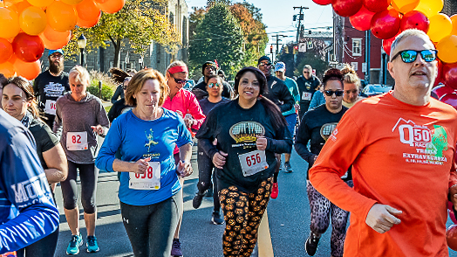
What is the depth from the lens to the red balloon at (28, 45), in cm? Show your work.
Edges: (12, 46), (44, 46)
Actual size across the line of sight ≈ 31.9 cm
Size in pixels = 44 − 12 = 32 px
Focal length ≈ 850 px
Depth = focal length × actual size / size in pixels = 850 × 31.9 / 32 = 847.3 cm
